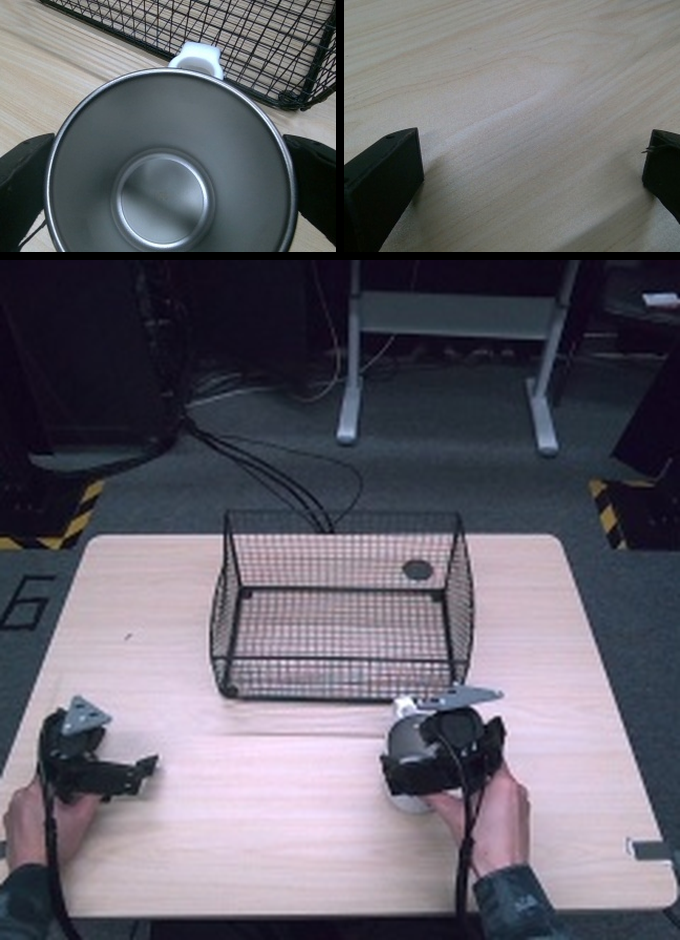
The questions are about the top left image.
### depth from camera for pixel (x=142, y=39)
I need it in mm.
229 millimetres

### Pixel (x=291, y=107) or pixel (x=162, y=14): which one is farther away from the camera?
Pixel (x=162, y=14)

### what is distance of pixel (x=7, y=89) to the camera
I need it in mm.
205 millimetres

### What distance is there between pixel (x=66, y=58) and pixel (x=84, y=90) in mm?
45 millimetres

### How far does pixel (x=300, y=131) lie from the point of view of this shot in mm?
197 millimetres

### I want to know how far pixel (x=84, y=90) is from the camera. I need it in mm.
208 millimetres

